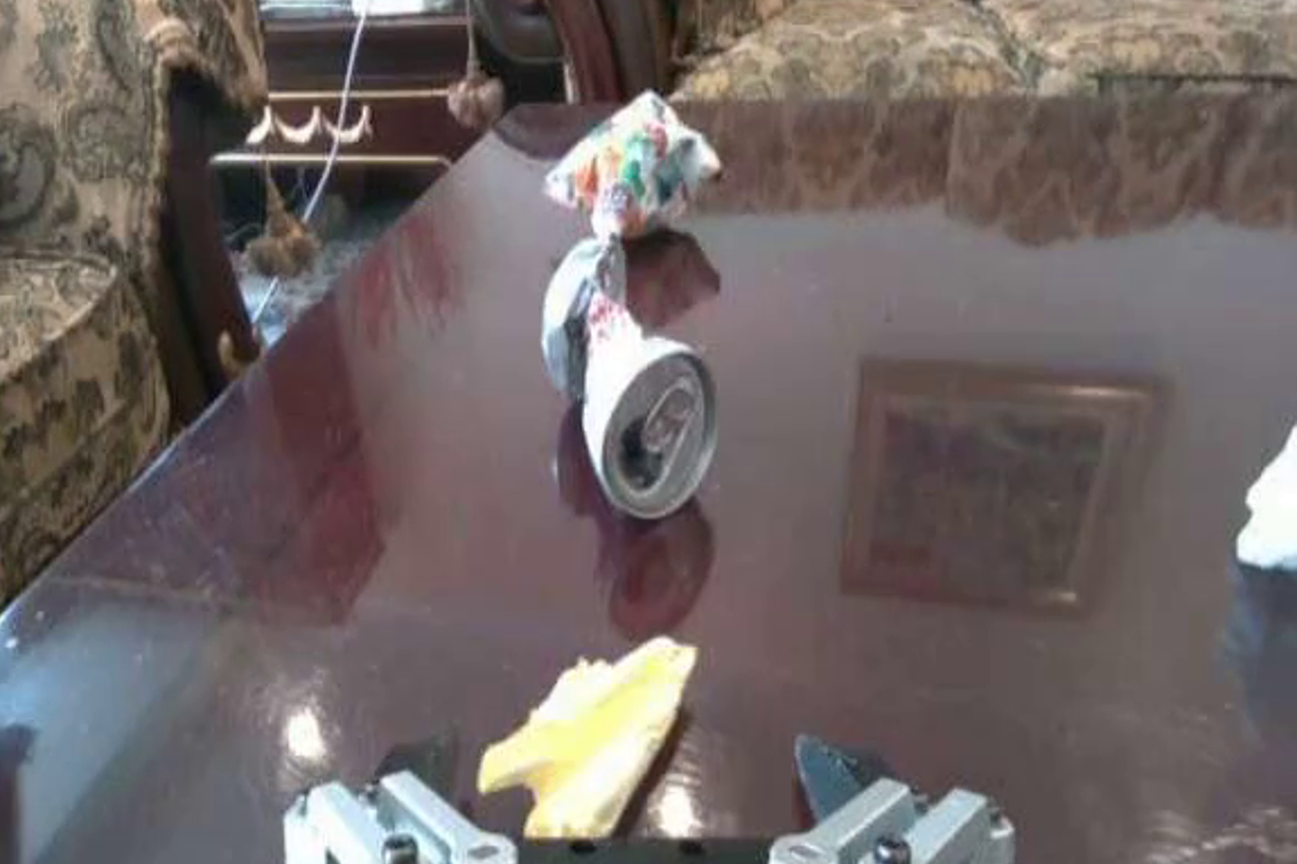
Could you figure out which of the yellow scrap and the tabletop is farther away? tabletop
Is the breadth of the yellow scrap smaller than 2.1 inches? Reply YES or NO. YES.
Give the true size of the yellow scrap along its longest axis. In inches, please. No need to be exact. Digits only. 3
